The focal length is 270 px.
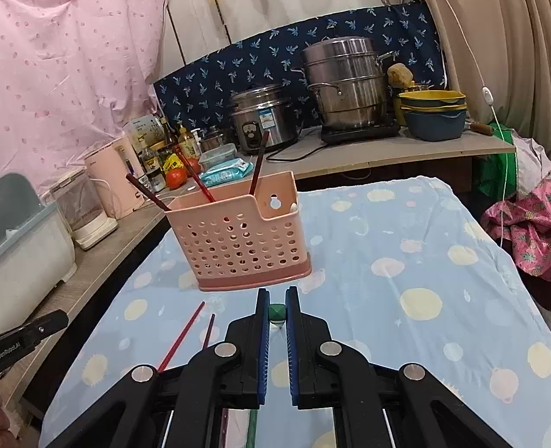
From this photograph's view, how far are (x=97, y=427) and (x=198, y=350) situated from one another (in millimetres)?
304

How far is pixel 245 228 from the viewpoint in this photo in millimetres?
361

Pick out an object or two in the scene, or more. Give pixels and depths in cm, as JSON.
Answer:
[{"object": "back counter", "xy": [385, 147], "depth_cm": 75.9}, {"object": "green chopstick", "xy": [277, 313], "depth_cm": 11.8}, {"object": "basket", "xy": [242, 243], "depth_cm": 37.2}, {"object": "blue spotted cloth", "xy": [429, 286], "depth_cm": 30.4}]

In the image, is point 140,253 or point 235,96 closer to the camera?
point 140,253

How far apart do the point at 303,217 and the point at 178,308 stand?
301 millimetres

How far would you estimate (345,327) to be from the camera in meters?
0.293

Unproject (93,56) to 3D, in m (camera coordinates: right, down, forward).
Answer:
(-0.832, -0.768, 0.836)

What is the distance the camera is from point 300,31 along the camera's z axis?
99.0cm

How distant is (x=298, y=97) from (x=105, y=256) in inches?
41.91

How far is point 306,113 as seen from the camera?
1.237 meters

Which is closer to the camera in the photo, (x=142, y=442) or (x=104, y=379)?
(x=142, y=442)

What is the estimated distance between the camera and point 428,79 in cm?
89.1

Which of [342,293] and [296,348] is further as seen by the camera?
[342,293]

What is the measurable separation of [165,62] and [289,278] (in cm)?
147.2

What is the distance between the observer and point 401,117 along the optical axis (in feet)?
3.050

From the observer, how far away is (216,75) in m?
1.175

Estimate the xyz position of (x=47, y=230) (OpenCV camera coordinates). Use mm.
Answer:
(-516, 11, 448)

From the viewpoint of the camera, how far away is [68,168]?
75.7 centimetres
